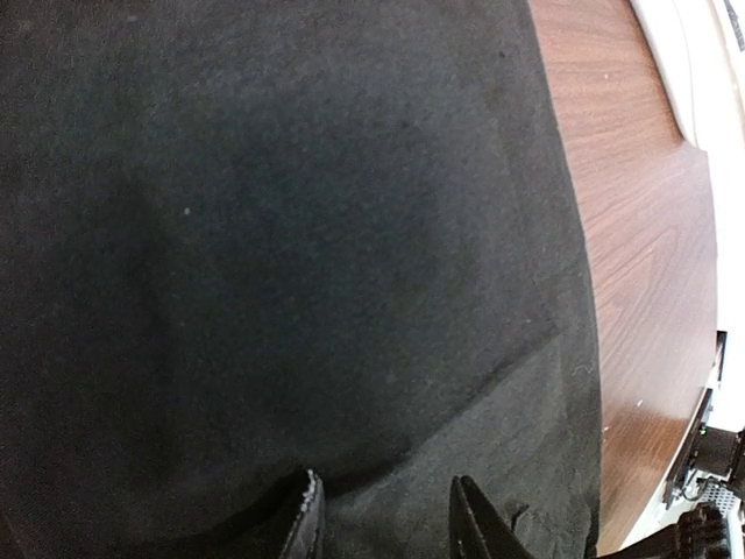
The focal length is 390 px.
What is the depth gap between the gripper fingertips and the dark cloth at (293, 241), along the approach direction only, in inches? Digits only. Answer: 1.1
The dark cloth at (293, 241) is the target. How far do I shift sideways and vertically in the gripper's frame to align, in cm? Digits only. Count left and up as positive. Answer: 2.3, 5.9
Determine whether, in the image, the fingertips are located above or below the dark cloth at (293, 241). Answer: below
